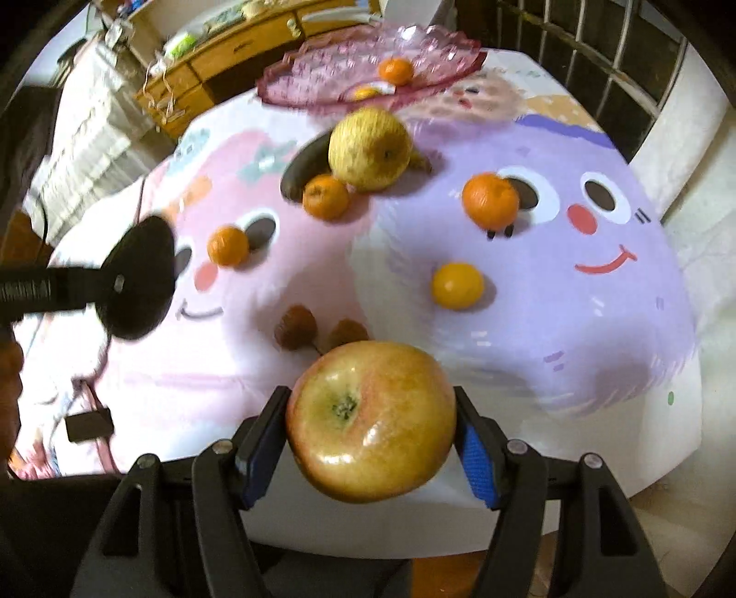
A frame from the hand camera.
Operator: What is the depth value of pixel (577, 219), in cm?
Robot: It's about 19.2 centimeters away.
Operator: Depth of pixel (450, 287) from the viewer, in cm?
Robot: Looks like 17.5 centimeters.
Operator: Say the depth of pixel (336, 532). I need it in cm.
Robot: It's roughly 16.8 centimeters from the lens.
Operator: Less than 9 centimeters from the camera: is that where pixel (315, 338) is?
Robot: No.
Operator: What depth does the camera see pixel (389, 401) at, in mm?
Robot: I'd say 87 millimeters.
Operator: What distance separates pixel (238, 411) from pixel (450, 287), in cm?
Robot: Around 19.1 centimeters, point to point.
